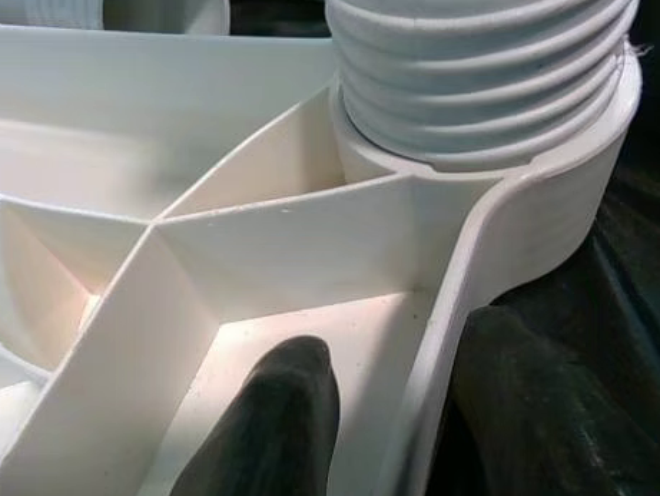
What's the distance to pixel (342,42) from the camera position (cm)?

9.7

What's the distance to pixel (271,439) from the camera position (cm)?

6.5

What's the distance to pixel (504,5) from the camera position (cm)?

7.8

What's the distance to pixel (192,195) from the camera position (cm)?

13.5

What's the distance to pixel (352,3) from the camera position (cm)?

8.8

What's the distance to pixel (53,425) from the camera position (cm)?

10.5

